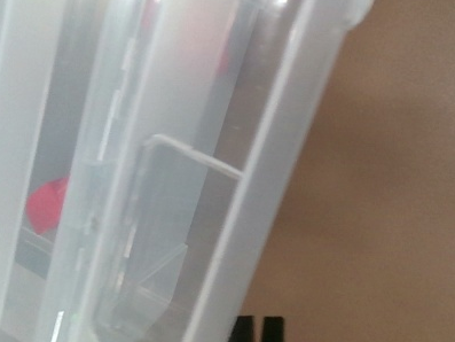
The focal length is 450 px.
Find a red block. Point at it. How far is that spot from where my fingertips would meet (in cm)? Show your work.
Where the fingertips would meet: at (256, 341), depth ≈ 16.4 cm
Red block: at (45, 203), depth ≈ 21.1 cm
Forward = object depth − fingertip depth = 21.1 − 16.4 = 4.7 cm
Right of the fingertips ≈ -10.4 cm
Down from the fingertips ≈ -4.8 cm
Total distance = √(forward² + right² + down²) = √(4.7² + (-10.4)² + (-4.8)²) = 12.4 cm
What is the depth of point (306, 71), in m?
0.138
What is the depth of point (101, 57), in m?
0.199
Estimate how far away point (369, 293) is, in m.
0.319
